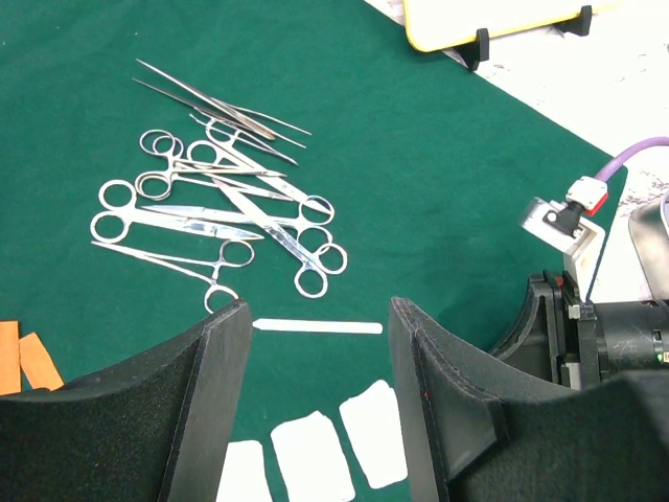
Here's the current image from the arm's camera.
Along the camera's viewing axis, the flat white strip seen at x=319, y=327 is 34 centimeters out.
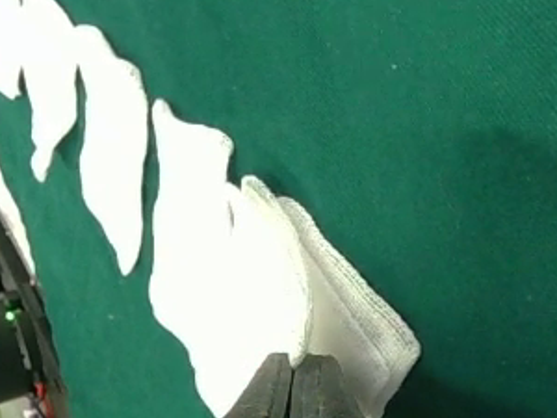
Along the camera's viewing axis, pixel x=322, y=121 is 14 centimeters out.
